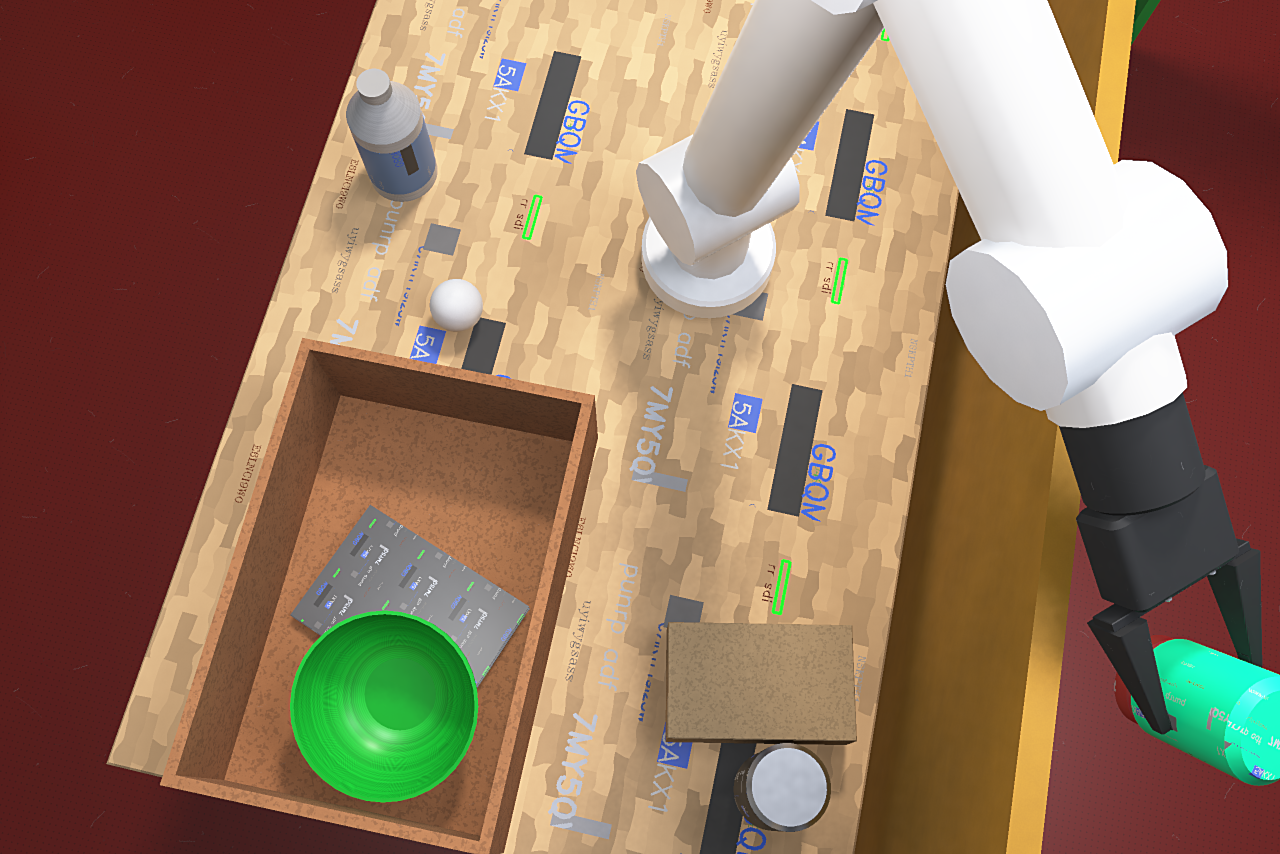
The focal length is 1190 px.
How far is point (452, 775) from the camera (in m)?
1.030
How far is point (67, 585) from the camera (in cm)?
171.9
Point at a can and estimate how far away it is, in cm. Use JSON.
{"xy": [782, 788], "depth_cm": 91.6}
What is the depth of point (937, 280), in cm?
118.7
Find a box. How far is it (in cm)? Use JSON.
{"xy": [760, 683], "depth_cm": 100.7}
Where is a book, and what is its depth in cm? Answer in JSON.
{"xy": [412, 586], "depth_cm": 107.1}
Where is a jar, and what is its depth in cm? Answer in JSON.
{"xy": [1215, 709], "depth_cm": 68.9}
